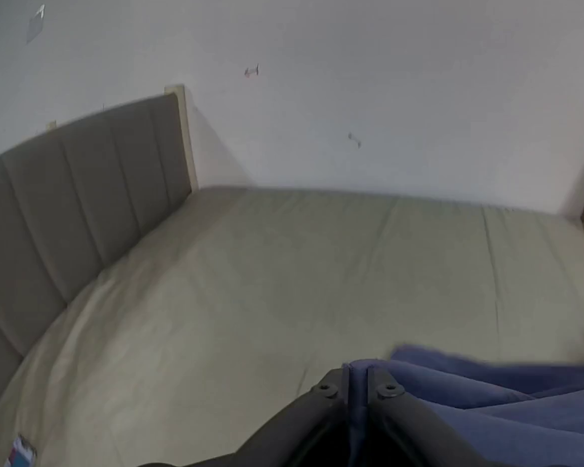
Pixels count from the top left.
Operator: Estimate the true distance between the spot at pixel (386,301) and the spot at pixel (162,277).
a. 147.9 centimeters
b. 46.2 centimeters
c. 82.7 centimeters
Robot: b
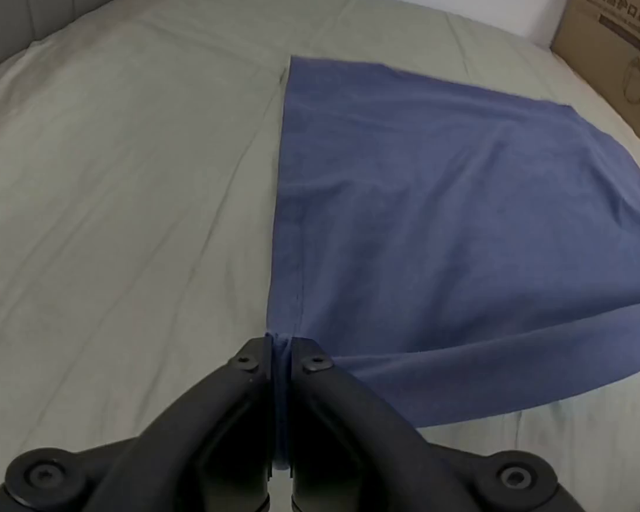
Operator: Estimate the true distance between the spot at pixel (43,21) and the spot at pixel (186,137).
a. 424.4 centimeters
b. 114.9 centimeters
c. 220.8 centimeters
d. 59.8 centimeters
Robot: d
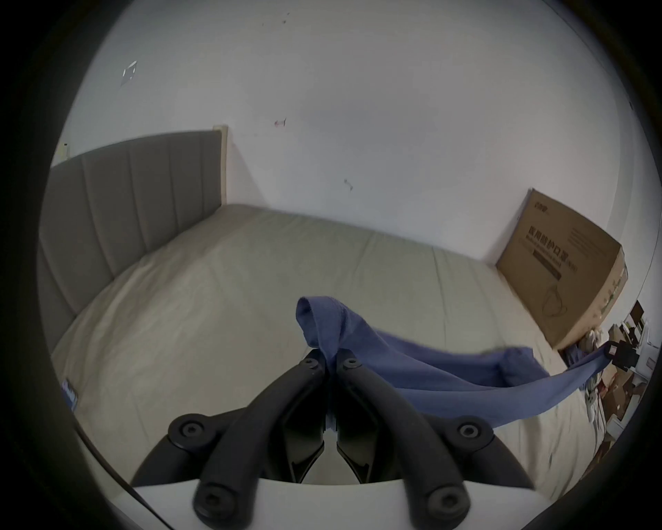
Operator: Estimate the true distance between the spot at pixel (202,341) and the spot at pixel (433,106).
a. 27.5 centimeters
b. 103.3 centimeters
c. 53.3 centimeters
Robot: b
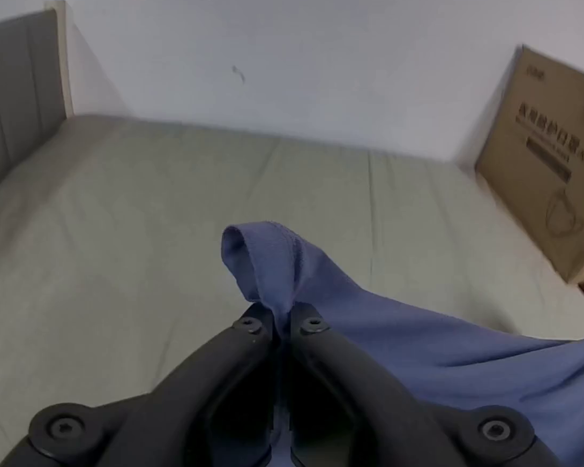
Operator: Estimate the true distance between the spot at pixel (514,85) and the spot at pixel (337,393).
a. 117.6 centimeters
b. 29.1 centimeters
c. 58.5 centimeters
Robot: a
